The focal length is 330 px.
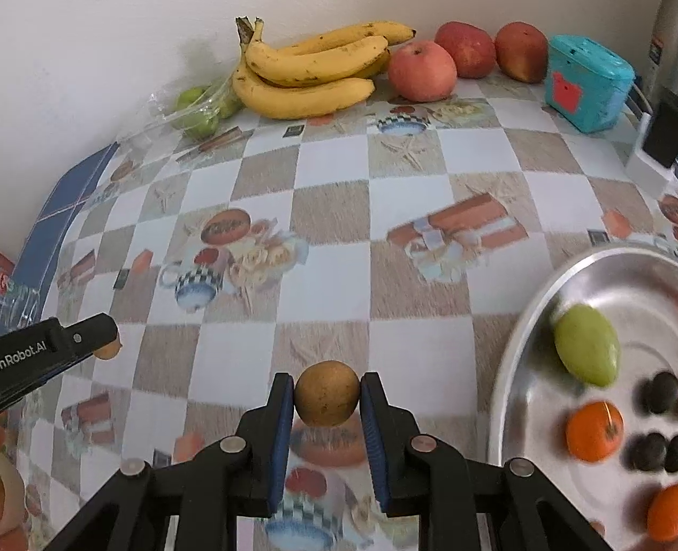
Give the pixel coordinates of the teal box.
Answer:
(587,83)

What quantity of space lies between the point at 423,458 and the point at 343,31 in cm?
39.5

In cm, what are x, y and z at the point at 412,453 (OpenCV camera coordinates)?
(1.9, 4.3, 7.1)

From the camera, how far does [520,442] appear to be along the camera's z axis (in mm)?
144

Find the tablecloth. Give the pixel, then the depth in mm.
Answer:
(325, 209), 259 mm

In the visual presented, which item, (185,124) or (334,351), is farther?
(185,124)

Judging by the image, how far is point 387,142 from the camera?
279 mm

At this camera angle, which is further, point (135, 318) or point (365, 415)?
point (135, 318)

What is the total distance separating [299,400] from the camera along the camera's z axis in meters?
0.109

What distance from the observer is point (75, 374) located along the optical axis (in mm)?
248

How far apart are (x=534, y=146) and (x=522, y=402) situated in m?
0.220

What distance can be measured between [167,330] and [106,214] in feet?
0.752

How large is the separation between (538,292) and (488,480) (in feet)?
0.411

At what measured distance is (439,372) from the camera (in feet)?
0.595

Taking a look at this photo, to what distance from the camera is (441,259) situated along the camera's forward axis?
21.5 cm

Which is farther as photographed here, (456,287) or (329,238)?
(329,238)

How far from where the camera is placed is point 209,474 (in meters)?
0.061

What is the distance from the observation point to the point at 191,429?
197 millimetres

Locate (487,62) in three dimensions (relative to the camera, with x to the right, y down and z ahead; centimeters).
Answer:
(16.9, -24.2, 28.6)
